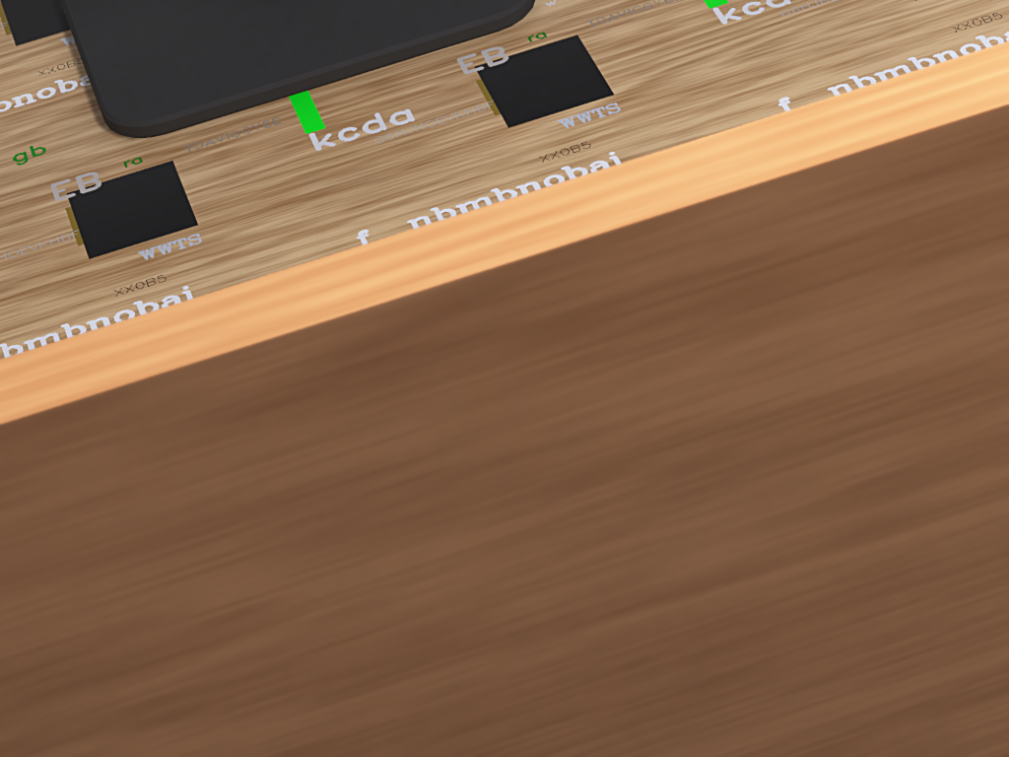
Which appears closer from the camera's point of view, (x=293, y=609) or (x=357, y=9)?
(x=293, y=609)

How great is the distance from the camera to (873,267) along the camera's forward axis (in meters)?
0.668

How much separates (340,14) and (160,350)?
1.047 meters

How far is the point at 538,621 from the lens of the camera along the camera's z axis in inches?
27.39

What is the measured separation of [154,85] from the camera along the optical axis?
5.419ft

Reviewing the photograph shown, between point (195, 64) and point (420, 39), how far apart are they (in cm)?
11.2

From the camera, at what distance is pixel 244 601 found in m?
0.671

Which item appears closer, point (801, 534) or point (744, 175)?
point (744, 175)

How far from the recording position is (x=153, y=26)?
66.74 inches

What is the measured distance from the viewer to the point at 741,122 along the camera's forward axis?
1.557m

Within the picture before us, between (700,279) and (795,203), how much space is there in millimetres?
24

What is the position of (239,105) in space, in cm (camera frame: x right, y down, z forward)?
(-12.7, -13.1, 163.5)

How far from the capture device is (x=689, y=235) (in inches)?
25.63

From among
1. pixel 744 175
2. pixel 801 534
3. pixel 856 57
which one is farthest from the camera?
pixel 856 57

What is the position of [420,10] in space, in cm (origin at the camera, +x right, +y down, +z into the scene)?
(-4.1, -18.0, 166.3)

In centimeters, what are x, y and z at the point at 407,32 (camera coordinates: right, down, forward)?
(-4.7, -16.8, 164.9)

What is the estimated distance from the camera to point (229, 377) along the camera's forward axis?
2.098ft

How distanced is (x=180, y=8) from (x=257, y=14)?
44 millimetres

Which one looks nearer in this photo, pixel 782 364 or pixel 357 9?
pixel 782 364

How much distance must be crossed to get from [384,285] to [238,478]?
4.7 cm

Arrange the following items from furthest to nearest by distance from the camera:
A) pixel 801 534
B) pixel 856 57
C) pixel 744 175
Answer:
pixel 856 57, pixel 801 534, pixel 744 175

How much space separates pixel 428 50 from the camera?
5.403 ft

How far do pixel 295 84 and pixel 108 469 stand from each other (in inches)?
39.59
